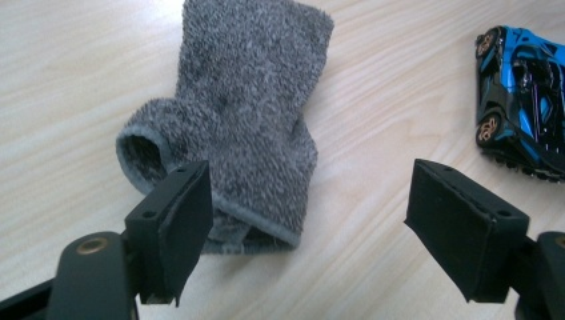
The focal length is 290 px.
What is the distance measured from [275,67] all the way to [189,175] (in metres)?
0.085

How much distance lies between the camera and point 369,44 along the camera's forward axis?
0.776 feet

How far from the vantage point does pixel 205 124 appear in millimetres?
150

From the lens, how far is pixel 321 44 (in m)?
0.177

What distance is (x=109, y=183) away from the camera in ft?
0.518

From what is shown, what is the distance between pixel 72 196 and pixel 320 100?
160 mm

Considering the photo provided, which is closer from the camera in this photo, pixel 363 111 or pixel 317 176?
pixel 317 176

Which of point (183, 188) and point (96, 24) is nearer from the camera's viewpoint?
point (183, 188)

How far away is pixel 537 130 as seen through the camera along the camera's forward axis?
0.603 ft

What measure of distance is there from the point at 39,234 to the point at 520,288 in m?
0.191

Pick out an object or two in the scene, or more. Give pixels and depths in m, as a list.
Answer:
- sock (247, 100): 0.134 m
- toy car (527, 94): 0.194 m

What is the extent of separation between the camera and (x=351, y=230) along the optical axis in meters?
0.168

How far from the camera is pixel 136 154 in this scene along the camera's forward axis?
0.131 metres

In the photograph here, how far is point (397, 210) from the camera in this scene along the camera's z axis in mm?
177

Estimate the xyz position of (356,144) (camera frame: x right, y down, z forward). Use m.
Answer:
(0.049, -0.010, 0.193)

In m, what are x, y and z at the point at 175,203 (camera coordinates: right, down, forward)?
(-0.027, 0.011, 0.073)

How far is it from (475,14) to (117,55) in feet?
1.036

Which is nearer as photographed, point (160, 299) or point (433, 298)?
point (160, 299)
